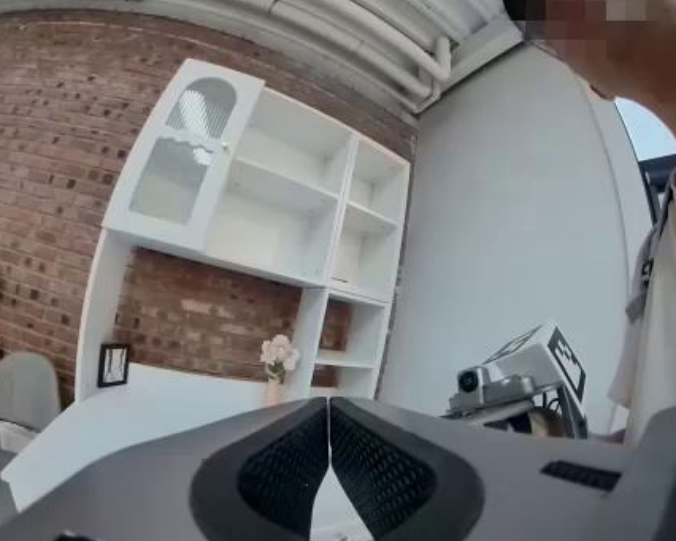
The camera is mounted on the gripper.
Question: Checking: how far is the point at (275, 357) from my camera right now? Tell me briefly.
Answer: 762 mm from the camera.

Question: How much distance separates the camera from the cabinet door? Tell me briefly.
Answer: About 595 mm from the camera.

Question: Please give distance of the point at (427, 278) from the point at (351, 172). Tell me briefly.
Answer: Somewhere around 669 mm.

